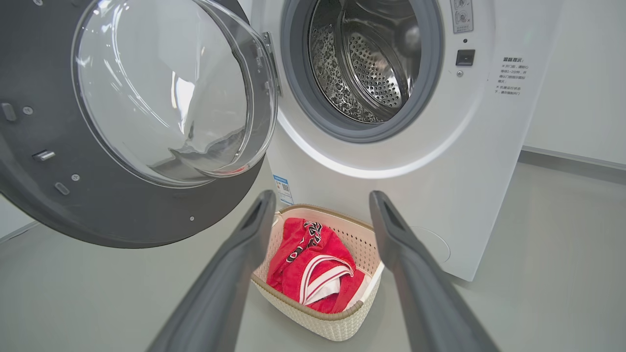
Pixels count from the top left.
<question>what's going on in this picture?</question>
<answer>a gripper is pointed at a cream basket of red and white clothing on the floor in front of an open white front-loading washing machine.</answer>
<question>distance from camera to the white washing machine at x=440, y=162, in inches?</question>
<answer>17.2 inches.</answer>
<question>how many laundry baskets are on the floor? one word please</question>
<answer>one</answer>
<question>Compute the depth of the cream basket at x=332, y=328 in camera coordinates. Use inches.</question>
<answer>17.8 inches.</answer>
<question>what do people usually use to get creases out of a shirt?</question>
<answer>an iron or a steamer</answer>
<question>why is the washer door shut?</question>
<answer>it isn't, the door is open</answer>
